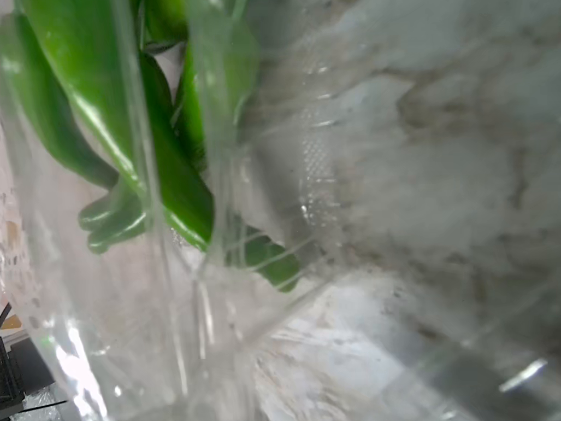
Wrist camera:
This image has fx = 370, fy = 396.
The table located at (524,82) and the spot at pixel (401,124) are 2.1 centimeters apart.
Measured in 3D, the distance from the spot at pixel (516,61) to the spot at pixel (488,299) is 4.2 centimeters.
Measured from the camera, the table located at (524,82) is 7.6 centimeters away.
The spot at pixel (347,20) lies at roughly 9.4 centimeters from the camera.
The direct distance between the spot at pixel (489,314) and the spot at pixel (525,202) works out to 2.2 centimeters.
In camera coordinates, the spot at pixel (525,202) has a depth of 8.0 centimeters.
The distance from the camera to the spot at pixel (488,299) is 8.7 centimeters.
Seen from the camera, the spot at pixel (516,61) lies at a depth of 7.6 centimeters.
